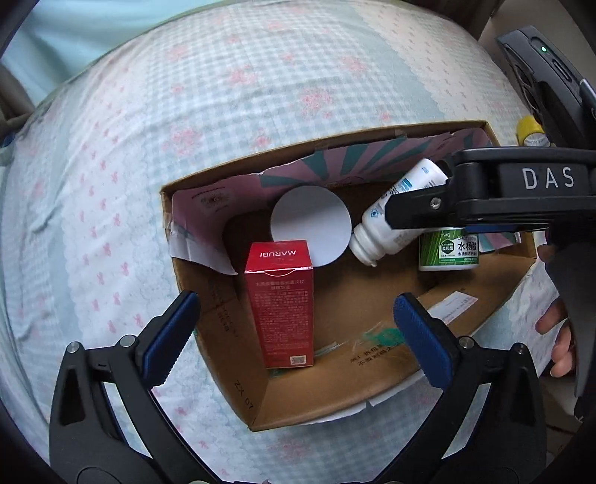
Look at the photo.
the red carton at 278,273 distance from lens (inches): 5.2
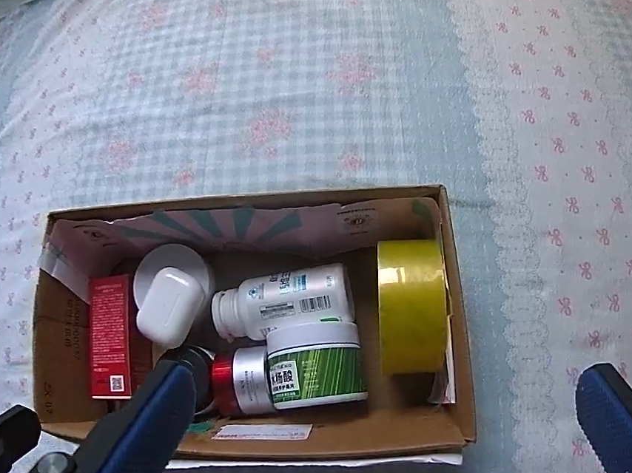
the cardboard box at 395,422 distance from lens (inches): 11.3
